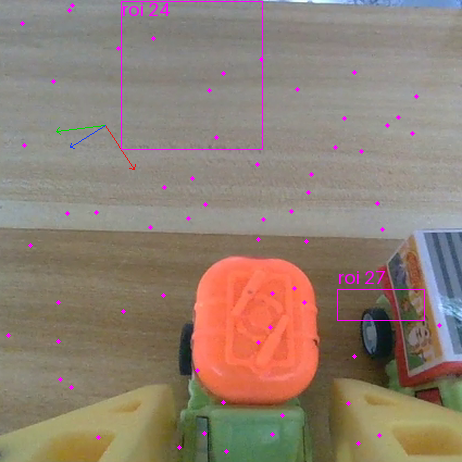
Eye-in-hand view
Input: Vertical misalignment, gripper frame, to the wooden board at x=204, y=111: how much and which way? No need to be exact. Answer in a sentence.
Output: Offset is 5 centimetres up.
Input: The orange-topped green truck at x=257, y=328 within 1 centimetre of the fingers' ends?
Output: no
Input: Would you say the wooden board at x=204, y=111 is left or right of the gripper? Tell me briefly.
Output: Left for the wooden board at x=204, y=111.
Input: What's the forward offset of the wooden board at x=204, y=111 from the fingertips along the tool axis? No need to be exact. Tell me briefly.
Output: The wooden board at x=204, y=111: 9 centimetres.
